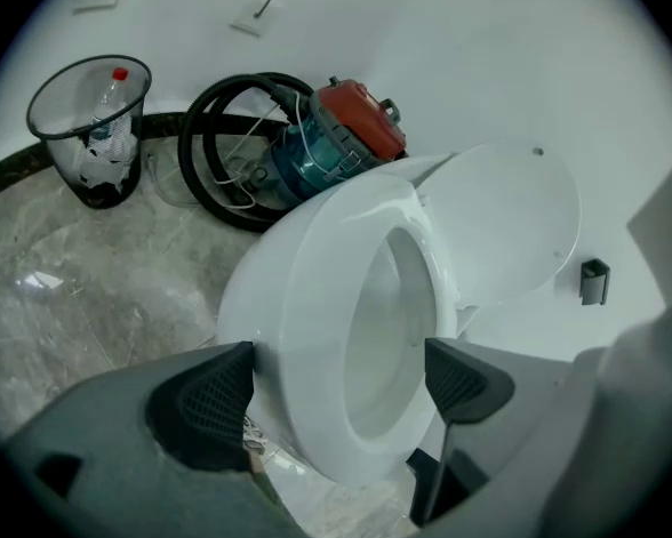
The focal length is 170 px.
Query: what is the distance from camera to the surface at (416, 151) minus the distance to the surface at (454, 199)
(Unit: centimetres) Return JSON.
Result: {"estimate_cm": 27.6}
Query: what is the distance from camera to the surface at (305, 173) minus the distance to the surface at (399, 262)
(Unit: centimetres) Return JSON.
Result: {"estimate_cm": 7.9}
Query: what is the distance from camera to the surface at (297, 167) minus the distance to the surface at (462, 248)
(Unit: centimetres) Return JSON.
Result: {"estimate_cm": 11.6}
